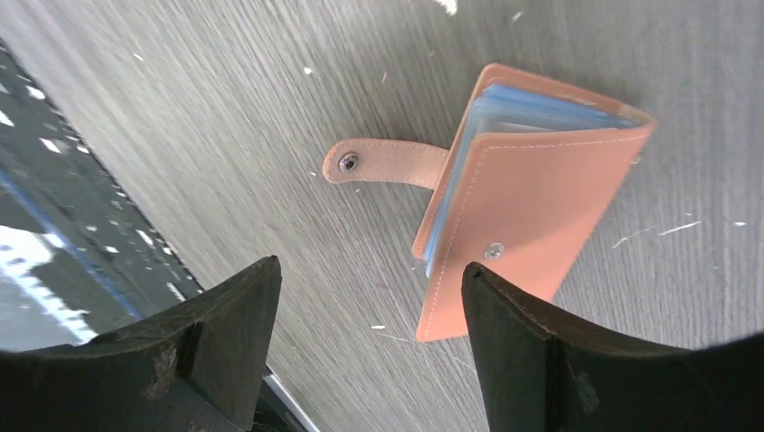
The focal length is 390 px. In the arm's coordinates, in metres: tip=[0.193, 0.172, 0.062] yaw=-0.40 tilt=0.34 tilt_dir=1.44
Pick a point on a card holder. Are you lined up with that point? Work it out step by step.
Card holder: at (532, 193)
Going straight down, the gripper lands at: (381, 198)
Error right in the image ≈ 0.058 m
Error up in the image ≈ 0.028 m
Image right, in the arm's axes = (cos(yaw), sin(yaw)) = (cos(-0.40), sin(-0.40)) = (0.921, -0.389)
Image up, in the arm's axes = (-sin(yaw), cos(yaw)) = (0.389, 0.921)
Move = error right × image right + error up × image up = 0.058 × (0.921, -0.389) + 0.028 × (0.389, 0.921) = (0.064, 0.003) m
Target = tip + move = (0.193, 0.172) + (0.064, 0.003) = (0.257, 0.175) m
Distance to move = √(0.064² + 0.003²) = 0.064 m
Lined up (within 0.02 m)? 0.064 ≥ 0.02, so no
